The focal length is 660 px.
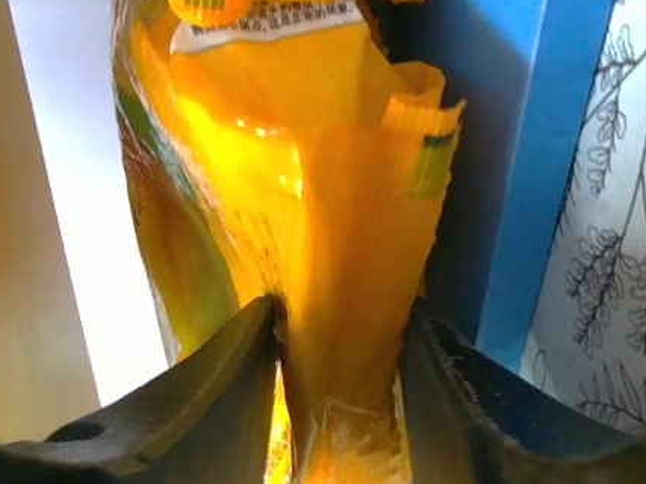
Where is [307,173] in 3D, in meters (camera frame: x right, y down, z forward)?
(-0.002, -0.010, 0.098)

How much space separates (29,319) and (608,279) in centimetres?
21.1

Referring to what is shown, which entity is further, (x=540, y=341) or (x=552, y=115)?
(x=540, y=341)

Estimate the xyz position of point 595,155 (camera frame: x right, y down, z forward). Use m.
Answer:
(0.046, -0.015, 0.108)

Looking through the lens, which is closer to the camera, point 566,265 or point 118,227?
point 566,265

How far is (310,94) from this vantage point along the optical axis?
0.344 feet

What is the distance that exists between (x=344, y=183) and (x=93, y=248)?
1.795 ft

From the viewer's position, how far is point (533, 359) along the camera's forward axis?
0.137 m

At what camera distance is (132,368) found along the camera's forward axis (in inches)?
29.58

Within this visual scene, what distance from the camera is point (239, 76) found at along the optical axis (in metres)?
0.105

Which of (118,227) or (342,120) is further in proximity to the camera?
(118,227)

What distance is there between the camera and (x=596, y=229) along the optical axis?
110mm

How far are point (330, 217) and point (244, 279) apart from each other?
3.9cm

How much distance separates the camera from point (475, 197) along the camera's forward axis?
129mm

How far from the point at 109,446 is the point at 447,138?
0.209ft

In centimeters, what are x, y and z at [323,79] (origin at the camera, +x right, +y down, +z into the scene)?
(0.0, -2.7, 10.7)

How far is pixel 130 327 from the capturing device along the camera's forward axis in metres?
0.700

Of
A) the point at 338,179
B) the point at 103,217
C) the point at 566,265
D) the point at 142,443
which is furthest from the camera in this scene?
the point at 103,217

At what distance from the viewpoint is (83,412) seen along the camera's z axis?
0.335m

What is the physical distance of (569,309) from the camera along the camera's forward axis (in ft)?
0.396

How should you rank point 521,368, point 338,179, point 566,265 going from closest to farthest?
point 338,179, point 566,265, point 521,368

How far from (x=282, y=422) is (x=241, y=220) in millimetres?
50

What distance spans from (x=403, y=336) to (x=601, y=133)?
4.9 cm
